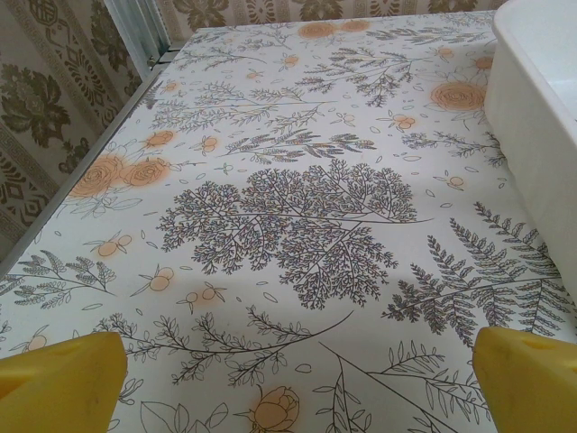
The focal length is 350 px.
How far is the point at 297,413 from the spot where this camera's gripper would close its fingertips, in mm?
68

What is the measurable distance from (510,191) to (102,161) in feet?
0.938

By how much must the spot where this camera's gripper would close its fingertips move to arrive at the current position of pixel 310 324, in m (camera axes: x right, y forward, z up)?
(0.007, 0.074, -0.017)

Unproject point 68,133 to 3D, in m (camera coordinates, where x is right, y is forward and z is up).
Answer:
(-0.223, 0.346, 0.083)

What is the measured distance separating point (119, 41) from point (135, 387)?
404 millimetres

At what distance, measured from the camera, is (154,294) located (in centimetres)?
18.9

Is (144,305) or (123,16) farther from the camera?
(123,16)

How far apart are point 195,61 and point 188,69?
0.015 metres

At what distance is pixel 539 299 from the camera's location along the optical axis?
0.160 meters

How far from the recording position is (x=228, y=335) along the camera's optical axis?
0.169m

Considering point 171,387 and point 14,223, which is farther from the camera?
point 14,223

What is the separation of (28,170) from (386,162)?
0.304 metres

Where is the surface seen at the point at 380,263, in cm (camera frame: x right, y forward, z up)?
(4.7, 18.3, -2.4)

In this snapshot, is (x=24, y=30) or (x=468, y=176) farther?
(x=24, y=30)

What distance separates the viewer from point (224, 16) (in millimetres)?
420

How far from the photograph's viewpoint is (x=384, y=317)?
6.48 inches

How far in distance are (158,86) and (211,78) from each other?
0.176ft

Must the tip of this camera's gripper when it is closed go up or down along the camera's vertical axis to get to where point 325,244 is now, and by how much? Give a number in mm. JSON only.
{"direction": "up", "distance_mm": 19}

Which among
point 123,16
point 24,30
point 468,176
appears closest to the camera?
point 468,176

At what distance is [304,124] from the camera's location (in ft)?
0.881

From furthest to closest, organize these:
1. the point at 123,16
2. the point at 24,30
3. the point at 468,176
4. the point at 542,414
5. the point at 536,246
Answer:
the point at 123,16, the point at 24,30, the point at 468,176, the point at 536,246, the point at 542,414

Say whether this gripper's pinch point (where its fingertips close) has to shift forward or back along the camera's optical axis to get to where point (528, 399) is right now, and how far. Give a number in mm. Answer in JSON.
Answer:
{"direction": "back", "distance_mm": 21}

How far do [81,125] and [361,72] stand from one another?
0.943 feet

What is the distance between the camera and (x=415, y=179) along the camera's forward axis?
0.714ft

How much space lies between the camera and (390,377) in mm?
147

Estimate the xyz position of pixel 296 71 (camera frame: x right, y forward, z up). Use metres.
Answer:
(0.004, 0.322, 0.134)

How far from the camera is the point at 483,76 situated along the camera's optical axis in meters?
0.280
